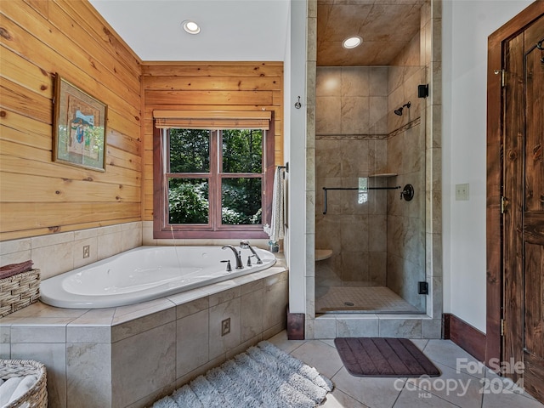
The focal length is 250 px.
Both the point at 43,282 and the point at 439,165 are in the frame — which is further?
the point at 439,165

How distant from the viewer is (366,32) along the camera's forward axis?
2.20 meters

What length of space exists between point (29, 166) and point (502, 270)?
299 centimetres

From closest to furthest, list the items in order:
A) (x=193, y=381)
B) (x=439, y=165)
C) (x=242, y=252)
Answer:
1. (x=193, y=381)
2. (x=439, y=165)
3. (x=242, y=252)

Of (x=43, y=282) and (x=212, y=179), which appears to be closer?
(x=43, y=282)

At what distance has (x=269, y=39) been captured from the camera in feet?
8.16

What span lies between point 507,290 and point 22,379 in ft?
8.22

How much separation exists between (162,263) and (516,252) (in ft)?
9.46

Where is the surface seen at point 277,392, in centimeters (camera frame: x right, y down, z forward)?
(3, 102, 134)

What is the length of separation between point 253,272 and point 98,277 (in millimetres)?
1245

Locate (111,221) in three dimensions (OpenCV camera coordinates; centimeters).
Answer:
(-154, 17, 240)

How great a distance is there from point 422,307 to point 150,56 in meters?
3.63

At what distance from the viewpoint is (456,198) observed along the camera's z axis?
1.85m

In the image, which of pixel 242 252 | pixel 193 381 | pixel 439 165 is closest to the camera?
pixel 193 381

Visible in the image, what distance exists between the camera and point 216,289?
1.57 metres

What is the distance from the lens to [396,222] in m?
2.27

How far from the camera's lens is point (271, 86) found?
115 inches

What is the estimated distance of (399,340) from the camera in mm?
1865

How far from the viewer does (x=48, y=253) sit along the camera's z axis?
1704 mm

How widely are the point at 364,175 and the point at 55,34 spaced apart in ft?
8.56

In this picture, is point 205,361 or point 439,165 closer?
point 205,361

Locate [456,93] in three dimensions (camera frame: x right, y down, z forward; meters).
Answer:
(1.36, -0.82, 1.84)

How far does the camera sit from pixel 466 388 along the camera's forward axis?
1413 mm
